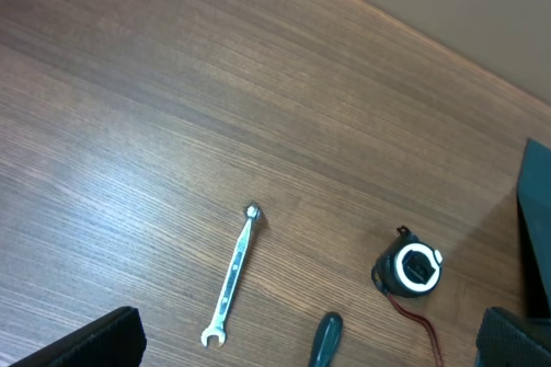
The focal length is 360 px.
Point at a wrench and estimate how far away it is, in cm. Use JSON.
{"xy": [215, 330], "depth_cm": 30.4}
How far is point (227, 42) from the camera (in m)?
0.390
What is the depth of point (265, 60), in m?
0.395
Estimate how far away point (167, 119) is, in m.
0.350
